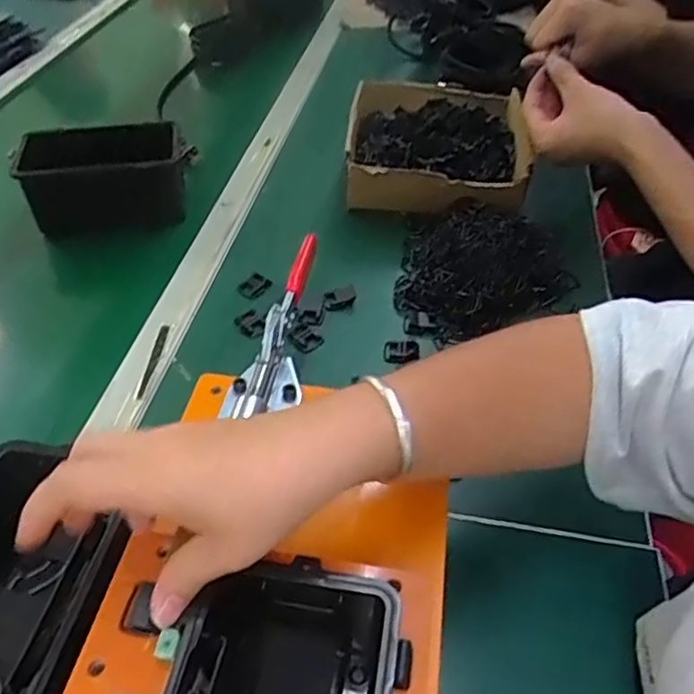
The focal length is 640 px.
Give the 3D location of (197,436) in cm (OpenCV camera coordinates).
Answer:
(-6.8, 4.1, 29.2)

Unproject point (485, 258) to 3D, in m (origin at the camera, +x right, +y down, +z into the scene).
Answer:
(0.133, -0.085, 0.616)

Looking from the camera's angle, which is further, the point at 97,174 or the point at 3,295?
the point at 3,295

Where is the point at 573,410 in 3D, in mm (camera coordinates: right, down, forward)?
(130, 36, 368)

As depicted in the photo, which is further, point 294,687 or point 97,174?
point 97,174

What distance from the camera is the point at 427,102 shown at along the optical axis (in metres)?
0.828

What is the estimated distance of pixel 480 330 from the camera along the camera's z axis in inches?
23.62

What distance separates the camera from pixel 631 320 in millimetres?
374

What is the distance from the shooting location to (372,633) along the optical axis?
14.66 inches

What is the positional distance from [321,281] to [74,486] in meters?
0.429

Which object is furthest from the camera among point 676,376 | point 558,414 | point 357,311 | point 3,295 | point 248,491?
point 3,295

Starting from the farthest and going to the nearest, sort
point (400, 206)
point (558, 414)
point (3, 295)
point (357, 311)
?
point (3, 295)
point (400, 206)
point (357, 311)
point (558, 414)

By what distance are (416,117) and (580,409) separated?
1.813ft

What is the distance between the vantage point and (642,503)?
16.01 inches

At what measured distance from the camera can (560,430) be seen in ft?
1.229

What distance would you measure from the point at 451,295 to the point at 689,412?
0.966 ft

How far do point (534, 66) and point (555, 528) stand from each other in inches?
21.18

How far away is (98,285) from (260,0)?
646 mm

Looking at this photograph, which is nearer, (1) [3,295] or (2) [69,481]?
(2) [69,481]

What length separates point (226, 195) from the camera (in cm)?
72.6

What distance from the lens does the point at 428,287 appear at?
0.618m

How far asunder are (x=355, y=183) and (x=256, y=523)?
1.637 feet

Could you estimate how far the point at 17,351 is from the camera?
65.24 inches
